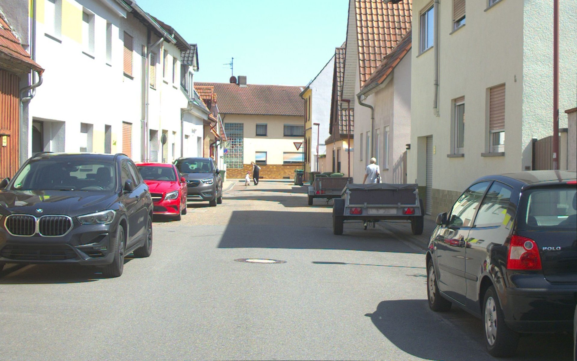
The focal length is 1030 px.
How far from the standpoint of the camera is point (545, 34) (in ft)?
56.5

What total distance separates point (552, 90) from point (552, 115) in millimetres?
406

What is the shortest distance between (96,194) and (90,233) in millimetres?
965

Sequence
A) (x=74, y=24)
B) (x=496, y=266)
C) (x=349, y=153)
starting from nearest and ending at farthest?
(x=496, y=266) → (x=74, y=24) → (x=349, y=153)

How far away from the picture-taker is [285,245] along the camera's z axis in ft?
60.3

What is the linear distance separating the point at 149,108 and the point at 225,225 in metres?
13.4

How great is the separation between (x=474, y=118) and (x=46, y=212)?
38.5 feet

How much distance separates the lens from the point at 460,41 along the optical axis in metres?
23.7

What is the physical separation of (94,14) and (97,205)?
50.5 feet

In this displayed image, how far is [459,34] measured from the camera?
77.9ft

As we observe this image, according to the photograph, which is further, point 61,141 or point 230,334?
point 61,141

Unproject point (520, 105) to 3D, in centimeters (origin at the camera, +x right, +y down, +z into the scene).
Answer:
(410, -124, 1809)

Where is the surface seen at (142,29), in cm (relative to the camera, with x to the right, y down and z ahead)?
(-481, -488, 3444)

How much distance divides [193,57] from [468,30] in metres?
27.3

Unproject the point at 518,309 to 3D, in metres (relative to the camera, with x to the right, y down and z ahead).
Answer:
(1.76, 0.99, 7.81)

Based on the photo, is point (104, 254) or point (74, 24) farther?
point (74, 24)

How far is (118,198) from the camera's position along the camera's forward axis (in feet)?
44.5

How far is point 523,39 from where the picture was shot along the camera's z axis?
17989 millimetres

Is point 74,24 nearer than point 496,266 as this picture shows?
No

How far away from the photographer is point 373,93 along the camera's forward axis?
37.5m

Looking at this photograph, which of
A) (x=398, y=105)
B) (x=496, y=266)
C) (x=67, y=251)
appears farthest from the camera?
(x=398, y=105)

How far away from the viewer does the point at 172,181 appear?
2587 centimetres

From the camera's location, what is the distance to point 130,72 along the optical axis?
1266 inches
